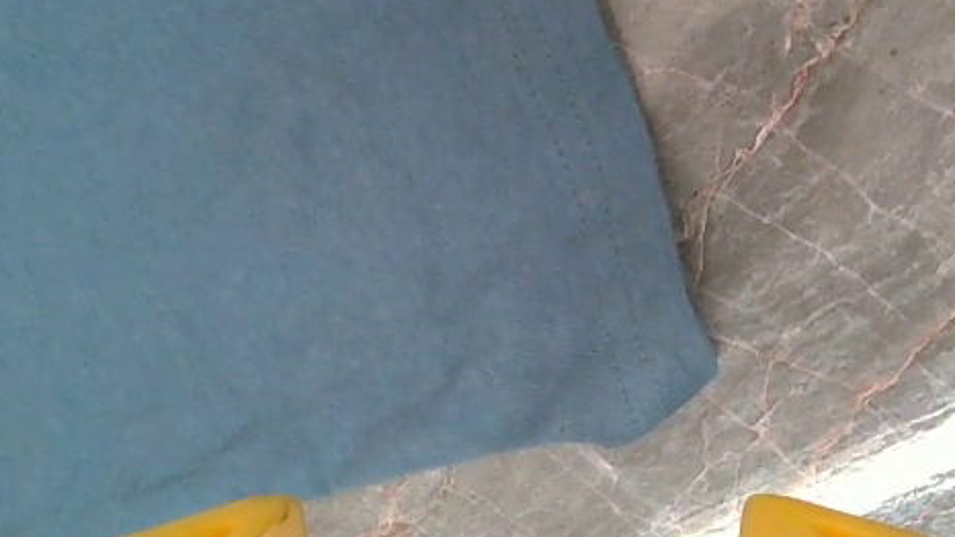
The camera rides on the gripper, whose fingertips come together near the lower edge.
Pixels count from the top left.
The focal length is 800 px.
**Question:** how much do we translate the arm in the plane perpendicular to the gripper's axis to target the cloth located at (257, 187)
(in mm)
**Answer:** left: 60 millimetres, up: 2 millimetres

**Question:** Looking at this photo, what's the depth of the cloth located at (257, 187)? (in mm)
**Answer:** 181 millimetres

